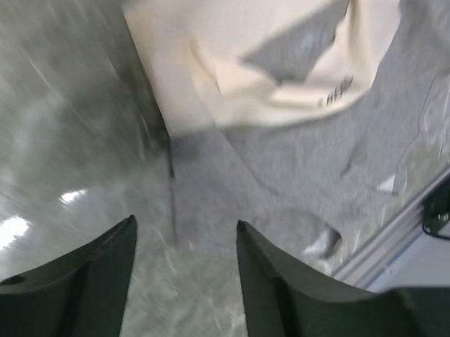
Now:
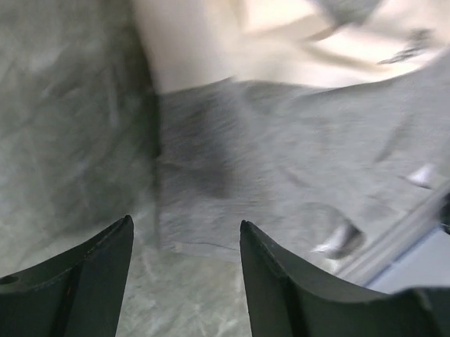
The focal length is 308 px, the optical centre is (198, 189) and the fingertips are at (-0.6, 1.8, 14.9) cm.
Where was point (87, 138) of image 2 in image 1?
[124, 167]
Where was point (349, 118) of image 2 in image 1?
[308, 144]
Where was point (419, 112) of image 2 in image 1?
[369, 135]
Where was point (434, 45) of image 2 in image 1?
[354, 87]
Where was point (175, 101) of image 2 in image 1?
[180, 140]
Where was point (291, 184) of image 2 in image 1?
[272, 195]
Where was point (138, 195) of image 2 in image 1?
[160, 205]
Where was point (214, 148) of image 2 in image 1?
[208, 170]
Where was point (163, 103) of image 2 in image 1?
[172, 142]
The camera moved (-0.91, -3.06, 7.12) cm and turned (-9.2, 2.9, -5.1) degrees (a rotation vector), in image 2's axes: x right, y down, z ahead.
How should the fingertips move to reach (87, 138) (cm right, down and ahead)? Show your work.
In image 1: (124, 167)
Lens distortion: small
Corrected for the turn = (124, 167) rotated by (9.2, -2.9, 5.1) degrees = (110, 108)
Shift in y = 108 - 138 = -30 px
Pixels from centre = 108 - 189 = -81 px
Depth = (focal length * move down - pixels from centre * move ahead) / shift = (308 * (-3.06) - (-81) * 7.12) / (-30) = (-942.48 - (-576.72)) / (-30) = -365.76 / (-30) = 12.2 cm
Right of the camera = (x - centre x) * depth / focal length = (87 - 198) * 12.2 / 308 = -4.4 cm
Down from the camera = (y - centre y) * depth / focal length = (138 - 189) * 12.2 / 308 = -2.0 cm
Offset = (right, down, depth) - fingertips = (-4.4, -2.0, 12.2) - (-0.6, 1.8, 14.9) = (-3.8, -3.8, -2.7) cm
Would closing now pinch that exact spot? no
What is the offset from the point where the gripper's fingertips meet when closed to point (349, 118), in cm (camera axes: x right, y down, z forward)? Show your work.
In image 1: (308, 144)
Lens distortion: small
Corrected for the turn = (308, 144) rotated by (9.2, -2.9, 5.1) degrees = (300, 103)
Shift in x = 300 - 349 = -49 px
Pixels from centre = 300 - 198 = 102 px
Depth = (focal length * move right - pixels from centre * move ahead) / shift = (308 * (-0.91) - 102 * 7.12) / (-49) = (-280.28 - 726.24) / (-49) = -1006.52 / (-49) = 20.5 cm
Right of the camera = (x - centre x) * depth / focal length = (349 - 198) * 20.5 / 308 = 10.1 cm
Down from the camera = (y - centre y) * depth / focal length = (118 - 189) * 20.5 / 308 = -4.7 cm
Offset = (right, down, depth) - fingertips = (10.1, -4.7, 20.5) - (-0.6, 1.8, 14.9) = (10.7, -6.5, 5.6) cm
Would closing now pinch that exact spot? no
